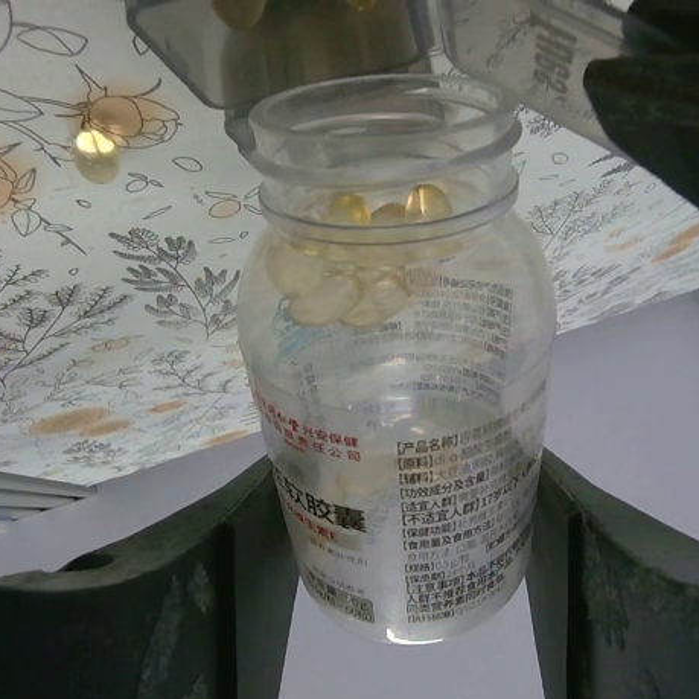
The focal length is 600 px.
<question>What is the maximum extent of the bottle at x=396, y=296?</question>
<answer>94 millimetres</answer>
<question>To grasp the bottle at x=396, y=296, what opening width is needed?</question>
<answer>43 millimetres</answer>
